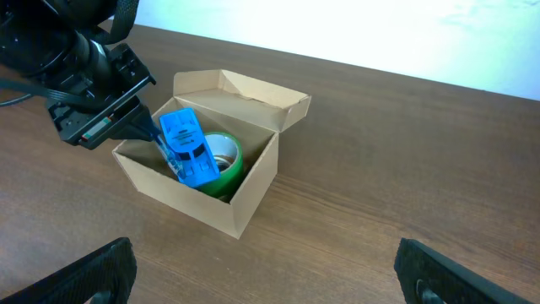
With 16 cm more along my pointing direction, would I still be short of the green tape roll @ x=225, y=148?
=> Yep.
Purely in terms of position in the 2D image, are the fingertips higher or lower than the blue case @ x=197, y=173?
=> Lower.
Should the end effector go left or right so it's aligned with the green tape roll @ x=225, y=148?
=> Left.
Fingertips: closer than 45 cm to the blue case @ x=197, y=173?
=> Yep.
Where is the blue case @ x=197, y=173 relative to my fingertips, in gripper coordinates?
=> 9.5 cm to the left, then 10.9 cm down, then 24.9 cm forward.
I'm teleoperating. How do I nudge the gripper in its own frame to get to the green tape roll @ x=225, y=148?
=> 6.8 cm to the left, then 10.4 cm down, then 32.2 cm forward.
